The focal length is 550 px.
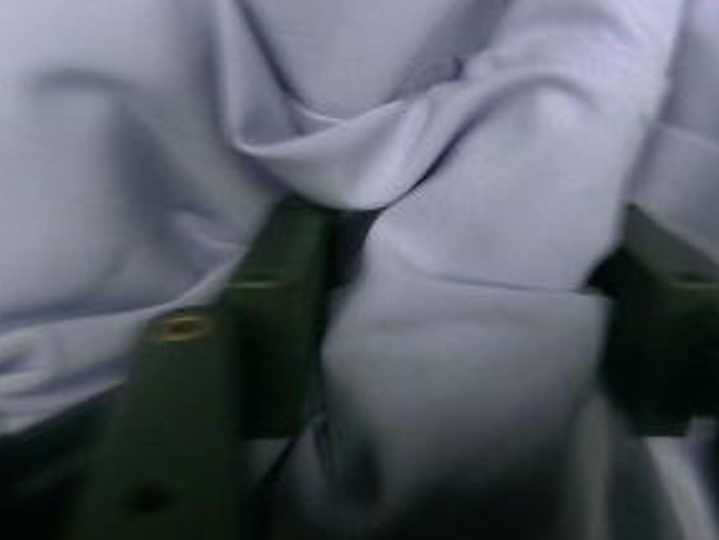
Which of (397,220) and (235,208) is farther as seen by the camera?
(235,208)

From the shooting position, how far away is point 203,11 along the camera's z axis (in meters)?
0.10

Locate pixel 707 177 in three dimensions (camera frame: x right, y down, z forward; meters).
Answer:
(0.075, -0.020, 0.110)

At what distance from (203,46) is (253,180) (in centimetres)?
2.7

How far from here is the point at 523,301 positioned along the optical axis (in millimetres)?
89

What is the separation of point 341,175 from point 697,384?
0.07 meters

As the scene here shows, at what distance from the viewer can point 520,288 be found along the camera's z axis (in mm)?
91

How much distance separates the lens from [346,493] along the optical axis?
9.1 centimetres

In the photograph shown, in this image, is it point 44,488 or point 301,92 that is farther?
point 301,92

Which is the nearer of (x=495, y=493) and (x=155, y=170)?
(x=495, y=493)

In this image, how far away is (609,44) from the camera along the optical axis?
0.09 meters

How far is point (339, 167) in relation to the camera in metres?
0.10

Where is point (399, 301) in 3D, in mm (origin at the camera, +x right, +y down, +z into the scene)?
(7, 5, 92)

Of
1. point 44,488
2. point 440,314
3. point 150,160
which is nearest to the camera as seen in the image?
point 44,488

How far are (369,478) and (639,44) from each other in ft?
0.28

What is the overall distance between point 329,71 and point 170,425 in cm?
7.1

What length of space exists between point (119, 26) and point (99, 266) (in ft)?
0.15

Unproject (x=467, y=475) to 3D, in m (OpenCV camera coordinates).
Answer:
(0.018, 0.034, 0.089)

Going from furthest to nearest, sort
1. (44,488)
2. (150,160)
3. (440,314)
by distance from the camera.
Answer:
1. (150,160)
2. (440,314)
3. (44,488)

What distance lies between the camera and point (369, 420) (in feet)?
0.30

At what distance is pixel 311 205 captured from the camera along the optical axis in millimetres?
105

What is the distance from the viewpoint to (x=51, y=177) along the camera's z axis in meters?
0.11

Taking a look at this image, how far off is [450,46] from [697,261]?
56mm
